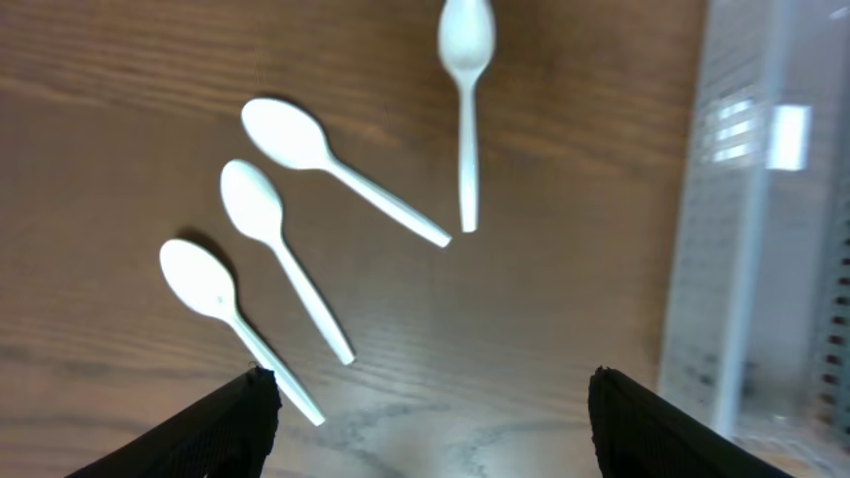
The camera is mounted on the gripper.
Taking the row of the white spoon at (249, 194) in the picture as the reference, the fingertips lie below it.
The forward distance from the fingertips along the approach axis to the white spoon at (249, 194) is 22 cm.
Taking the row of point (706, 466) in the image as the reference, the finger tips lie above it.
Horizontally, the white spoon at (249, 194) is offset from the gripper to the left.
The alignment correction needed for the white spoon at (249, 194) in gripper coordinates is 13 cm left and 3 cm down.
